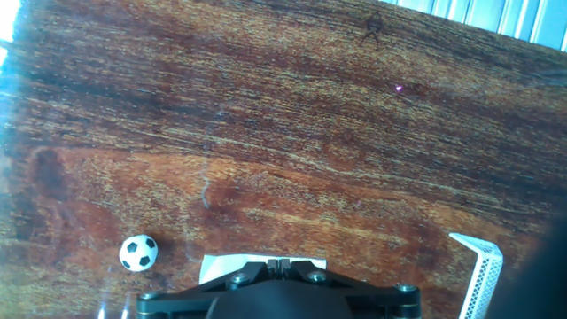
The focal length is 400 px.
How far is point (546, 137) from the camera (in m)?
0.454
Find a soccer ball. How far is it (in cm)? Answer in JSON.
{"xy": [138, 251], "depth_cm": 38.5}
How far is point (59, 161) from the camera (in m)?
0.401
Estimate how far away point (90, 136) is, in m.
0.400
